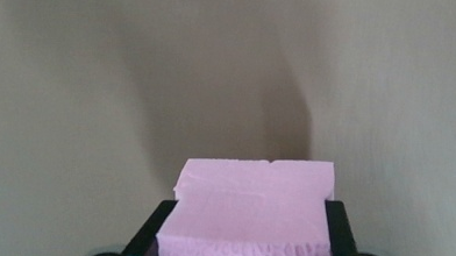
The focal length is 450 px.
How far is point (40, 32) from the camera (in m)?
0.206
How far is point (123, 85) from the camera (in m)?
0.209
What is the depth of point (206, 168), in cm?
17.0
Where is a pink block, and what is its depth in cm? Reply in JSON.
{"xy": [244, 254], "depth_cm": 12.3}
